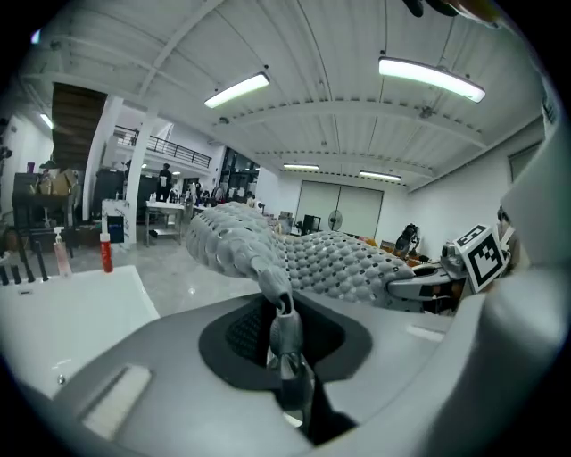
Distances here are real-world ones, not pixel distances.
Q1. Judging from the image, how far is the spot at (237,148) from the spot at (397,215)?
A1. ~597.6 cm

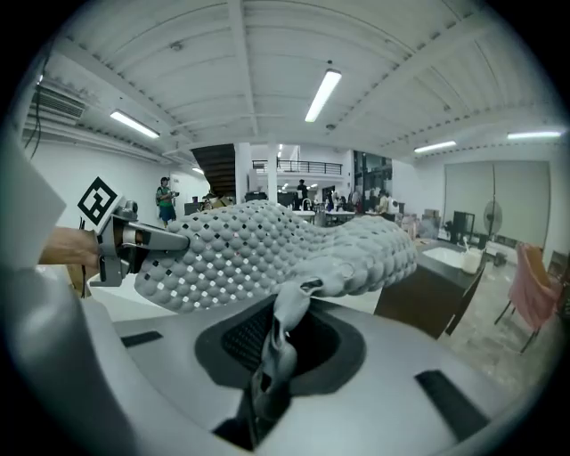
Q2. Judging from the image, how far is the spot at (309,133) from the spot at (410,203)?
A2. ~451.6 cm

